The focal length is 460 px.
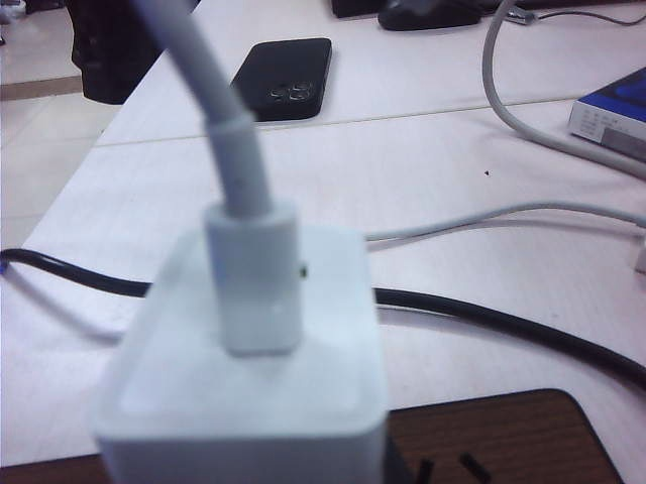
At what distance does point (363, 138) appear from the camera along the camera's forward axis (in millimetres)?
339

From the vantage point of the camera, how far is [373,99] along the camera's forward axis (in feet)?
1.273

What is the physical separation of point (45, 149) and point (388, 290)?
2329mm

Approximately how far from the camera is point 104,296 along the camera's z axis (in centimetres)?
23.7

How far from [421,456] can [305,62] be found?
1.291ft

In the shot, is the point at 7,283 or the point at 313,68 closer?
the point at 7,283

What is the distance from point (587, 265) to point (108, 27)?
64.56 inches

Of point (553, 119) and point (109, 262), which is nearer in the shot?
point (109, 262)

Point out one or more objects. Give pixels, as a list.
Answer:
- cable [218,112]

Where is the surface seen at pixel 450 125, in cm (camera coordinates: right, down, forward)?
(9.0, -8.5, 34.0)

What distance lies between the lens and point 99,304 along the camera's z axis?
0.233 m

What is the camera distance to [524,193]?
269mm

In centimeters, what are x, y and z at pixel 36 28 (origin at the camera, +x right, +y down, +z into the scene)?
(-225.0, -163.3, 352.8)

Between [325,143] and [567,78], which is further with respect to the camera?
[567,78]

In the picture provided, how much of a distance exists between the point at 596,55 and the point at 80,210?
0.438 m

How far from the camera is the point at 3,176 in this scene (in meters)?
1.941

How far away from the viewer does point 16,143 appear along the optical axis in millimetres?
2171

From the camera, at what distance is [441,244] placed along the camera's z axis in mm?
243
